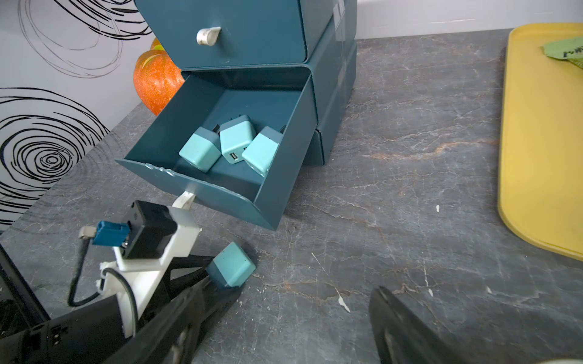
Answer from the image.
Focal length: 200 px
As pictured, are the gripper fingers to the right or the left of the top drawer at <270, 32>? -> right
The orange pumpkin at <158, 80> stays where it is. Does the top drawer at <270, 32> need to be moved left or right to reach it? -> left
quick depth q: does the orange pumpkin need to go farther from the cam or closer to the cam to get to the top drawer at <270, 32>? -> closer
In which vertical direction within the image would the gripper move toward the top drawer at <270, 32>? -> up
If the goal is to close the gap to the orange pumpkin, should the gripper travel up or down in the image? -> up
